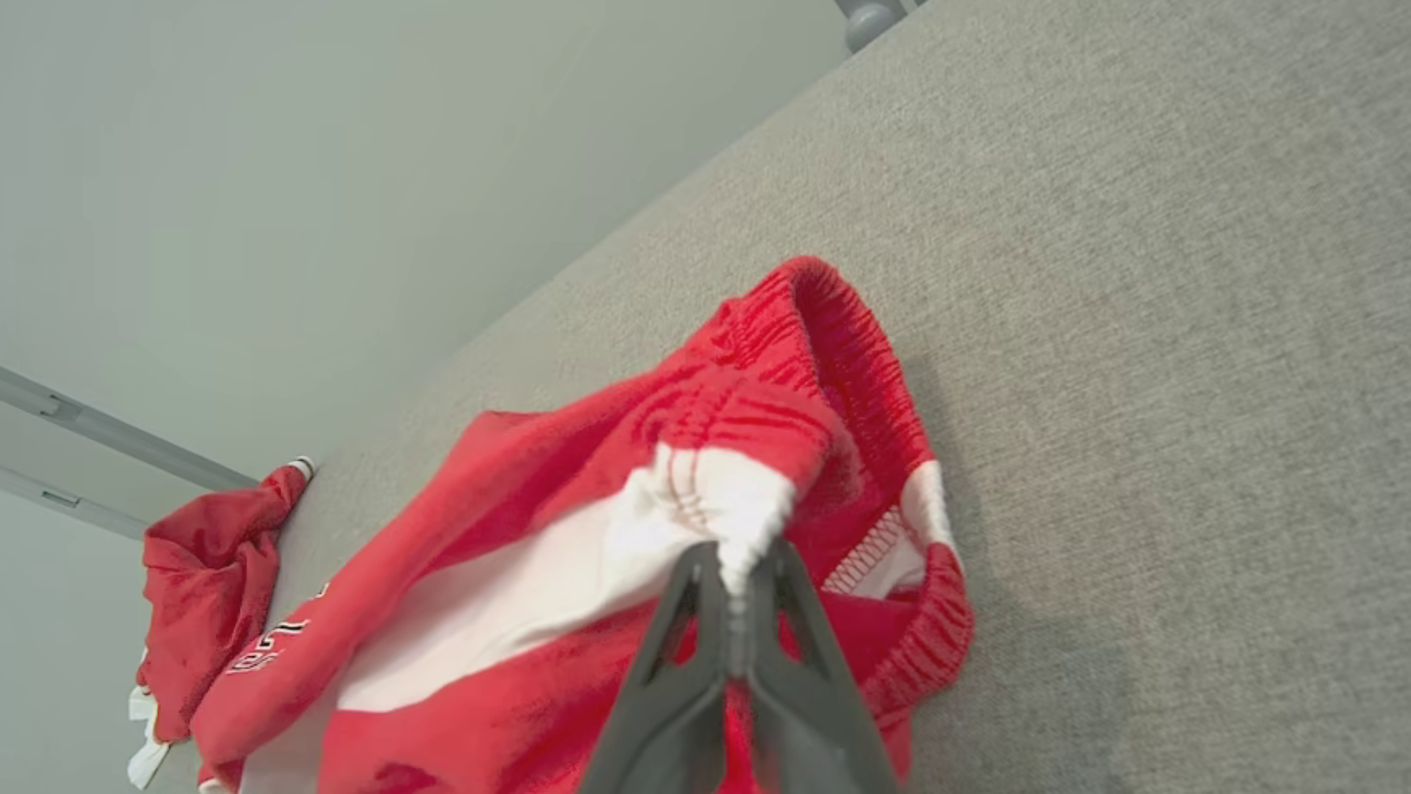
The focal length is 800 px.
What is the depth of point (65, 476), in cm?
95.3
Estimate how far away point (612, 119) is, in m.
0.668
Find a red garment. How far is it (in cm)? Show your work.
Pixel: (208, 556)
Edges: (157, 739), (232, 490)
Apparent span = sqrt((232 - 157)^2 + (739 - 490)^2) = 260 px
Real span ≈ 15.8 cm
Depth = focal length * real span / apparent span = 800 * 15.8 / 260 = 48.6 cm
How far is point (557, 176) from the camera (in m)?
0.713
